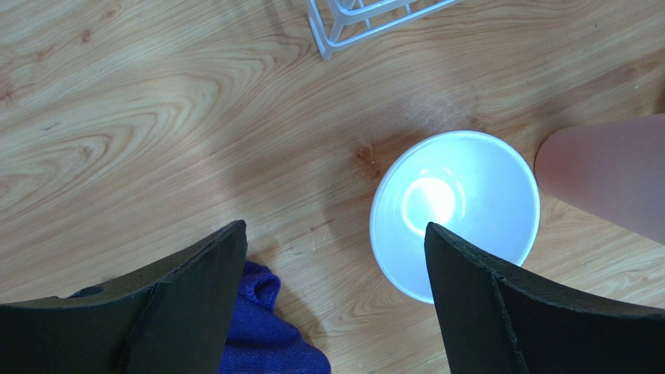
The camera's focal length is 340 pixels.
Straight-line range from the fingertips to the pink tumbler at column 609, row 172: 17.9 cm.
